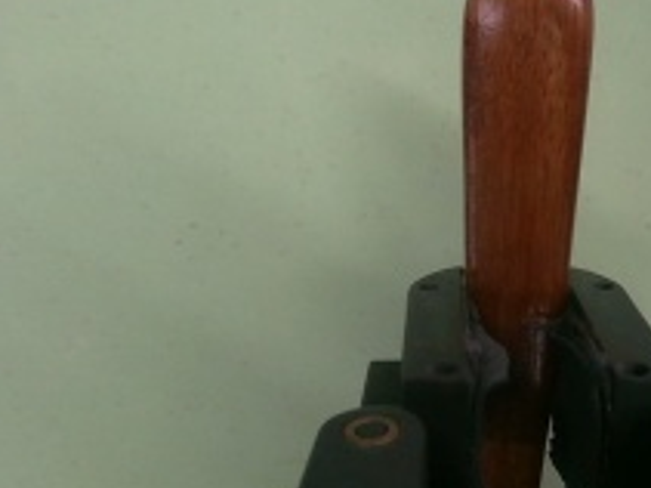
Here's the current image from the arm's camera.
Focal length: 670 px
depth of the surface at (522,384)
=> 8.6 cm
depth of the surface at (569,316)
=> 8.5 cm
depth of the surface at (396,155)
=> 14.1 cm
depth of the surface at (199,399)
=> 15.3 cm
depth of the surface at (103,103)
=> 16.3 cm
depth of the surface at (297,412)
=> 14.5 cm
